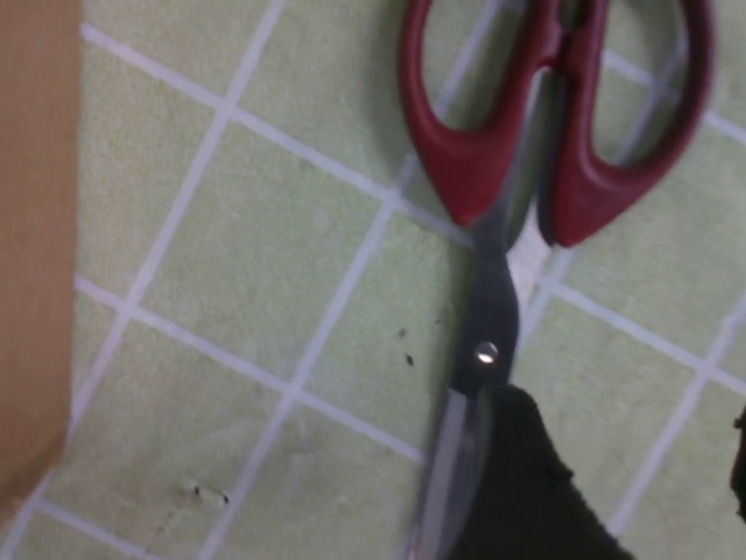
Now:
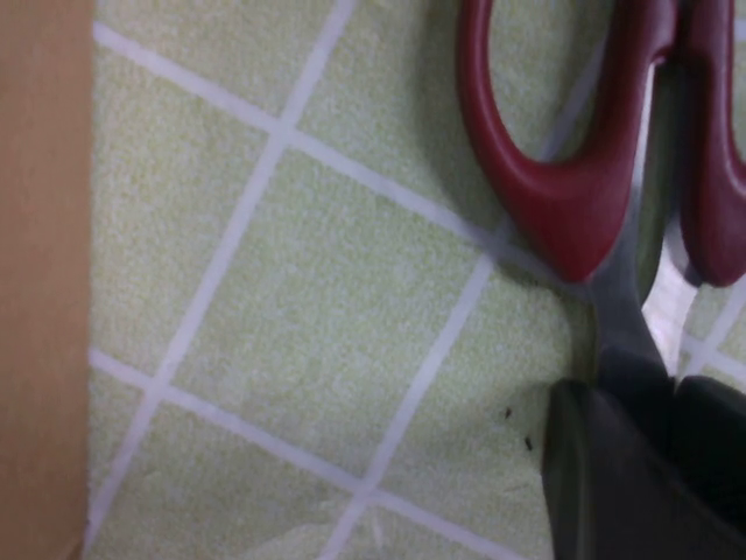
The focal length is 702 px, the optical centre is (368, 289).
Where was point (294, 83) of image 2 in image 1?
[235, 71]
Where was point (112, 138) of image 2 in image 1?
[94, 111]
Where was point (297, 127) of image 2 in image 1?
[238, 105]
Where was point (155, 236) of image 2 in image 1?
[127, 188]
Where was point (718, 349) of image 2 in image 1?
[561, 281]
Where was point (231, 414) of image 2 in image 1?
[186, 330]
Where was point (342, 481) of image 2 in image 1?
[273, 384]
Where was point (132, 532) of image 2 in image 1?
[107, 424]
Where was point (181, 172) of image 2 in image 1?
[147, 138]
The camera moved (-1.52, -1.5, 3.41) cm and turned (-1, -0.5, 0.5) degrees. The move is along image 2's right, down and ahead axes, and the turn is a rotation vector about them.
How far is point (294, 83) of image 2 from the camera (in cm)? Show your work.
Match in image 1: (235, 71)
Lens distortion: small
Corrected for the turn = (235, 71) rotated by (1, 0.5, -0.5) degrees = (239, 59)
Parallax in x = 239 − 294 = -55 px
Pixels from centre = 239 − 368 = -129 px
Depth = (focal length × move right − pixels from centre × move ahead) ÷ parallax = (702 × (-1.52) − (-129) × 3.41) ÷ (-55) = (-1067.04 − (-439.89)) ÷ (-55) = -627.15 ÷ (-55) = 11.4 cm
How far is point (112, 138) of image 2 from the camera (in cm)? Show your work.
Match in image 1: (94, 111)
Lens distortion: small
Corrected for the turn = (94, 111) rotated by (1, 0.5, -0.5) degrees = (98, 101)
Parallax in y = 101 − 138 = -37 px
Pixels from centre = 101 − 289 = -188 px
Depth = (focal length × move down − pixels from centre × move ahead) ÷ parallax = (702 × (-1.5) − (-188) × 3.41) ÷ (-37) = (-1053 − (-641.08)) ÷ (-37) = -411.92 ÷ (-37) = 11.1 cm
